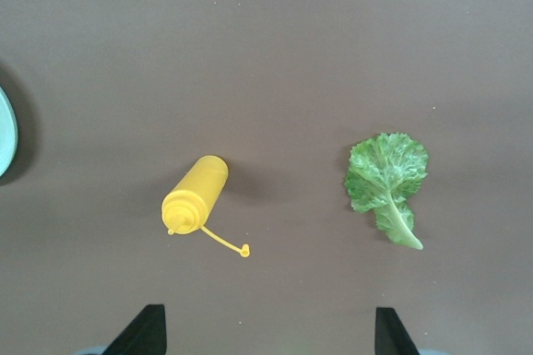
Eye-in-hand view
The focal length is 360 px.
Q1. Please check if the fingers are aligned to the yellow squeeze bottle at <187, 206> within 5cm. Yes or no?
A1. No.

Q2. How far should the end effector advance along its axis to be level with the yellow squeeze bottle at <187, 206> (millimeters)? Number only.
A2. 196

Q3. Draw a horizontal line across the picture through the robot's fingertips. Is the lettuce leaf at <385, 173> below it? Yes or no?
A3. No.

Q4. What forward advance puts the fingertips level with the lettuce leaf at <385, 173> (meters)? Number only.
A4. 0.326

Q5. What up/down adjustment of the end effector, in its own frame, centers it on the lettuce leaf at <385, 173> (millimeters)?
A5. up 37

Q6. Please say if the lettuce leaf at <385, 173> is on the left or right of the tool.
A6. right

